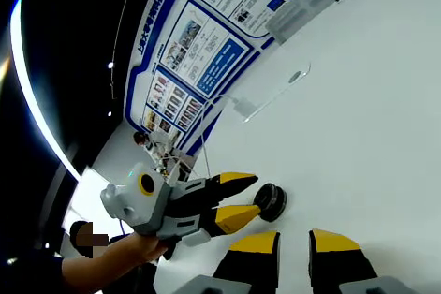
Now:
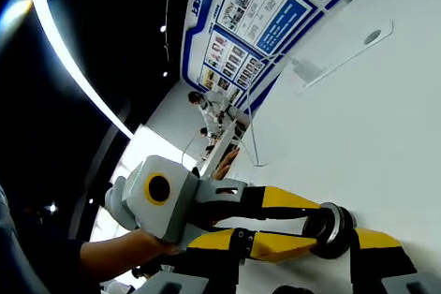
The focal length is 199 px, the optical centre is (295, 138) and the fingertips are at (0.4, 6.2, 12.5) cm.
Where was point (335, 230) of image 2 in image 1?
[271, 200]
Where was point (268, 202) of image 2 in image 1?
[223, 180]
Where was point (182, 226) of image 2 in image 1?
[162, 216]
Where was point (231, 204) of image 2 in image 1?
[199, 191]
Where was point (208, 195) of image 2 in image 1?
[179, 193]
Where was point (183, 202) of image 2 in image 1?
[163, 198]
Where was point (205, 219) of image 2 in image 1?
[178, 211]
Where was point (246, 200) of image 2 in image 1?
[209, 185]
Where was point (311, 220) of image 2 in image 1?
[259, 194]
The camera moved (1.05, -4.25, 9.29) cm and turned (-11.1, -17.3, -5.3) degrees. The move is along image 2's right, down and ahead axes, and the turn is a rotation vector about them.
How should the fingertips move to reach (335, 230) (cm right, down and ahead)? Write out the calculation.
Same point in image 1: (271, 200)
Lens distortion: too large to triangulate
Depth by eye ≈ 12.3 cm
Right of the camera ≈ 2.7 cm
Down from the camera ≈ 6.3 cm
From the fingertips = (right, down, depth) - fingertips = (2.7, 6.3, 12.3) - (0.4, 6.2, 12.5) = (2.3, 0.1, -0.2) cm
Between the fingers? maybe
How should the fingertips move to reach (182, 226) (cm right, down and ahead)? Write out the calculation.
Same point in image 1: (162, 216)
Lens distortion: large, but it has little effect on this depth
Without the rotation = (162, 216) rotated by (11.1, 17.3, 5.3) degrees = (236, 159)
Parallax in y = 159 - 226 = -67 px
Pixels from centre = 159 - 138 = 21 px
Depth = (focal length · move down - pixels from centre · move ahead) / parallax = (199 · (-4.25) - 21 · 9.29) / (-67) = (-845.75 - 195.09) / (-67) = -1040.84 / (-67) = 15.5 cm
Right of the camera ≈ -10.9 cm
Down from the camera ≈ 8.4 cm
From the fingertips = (right, down, depth) - fingertips = (-10.9, 8.4, 15.5) - (0.4, 6.2, 12.5) = (-11.3, 2.2, 3.0) cm
Between the fingers? no
